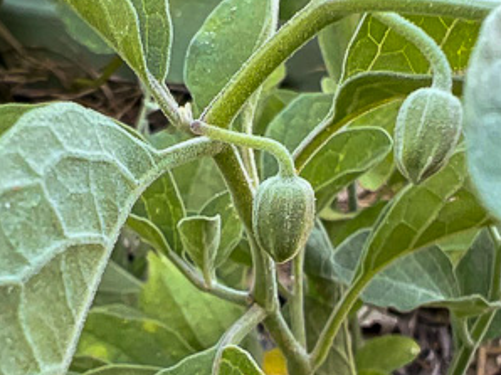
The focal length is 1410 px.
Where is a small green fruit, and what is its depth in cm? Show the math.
Location: (426, 132)
Edges: (409, 180), (441, 89)
Apparent span = √((441 − 409)² + (180 − 89)²) = 96 px
True span ≈ 1.5 cm
Distance from the camera = focal length × true span / apparent span = 1410 × 1.5 / 96 = 22.0 cm
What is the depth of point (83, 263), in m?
0.196
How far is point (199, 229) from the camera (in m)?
0.290
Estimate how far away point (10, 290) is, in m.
0.184
